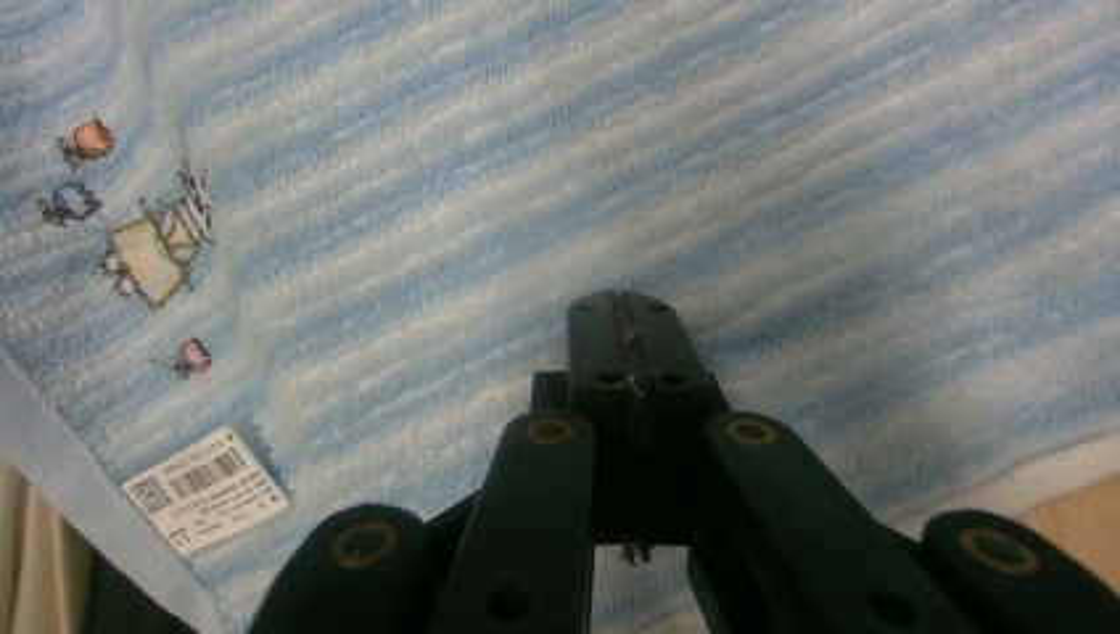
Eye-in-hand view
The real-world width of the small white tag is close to 3.2 centimetres.
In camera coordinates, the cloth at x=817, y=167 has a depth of 12.9 centimetres.
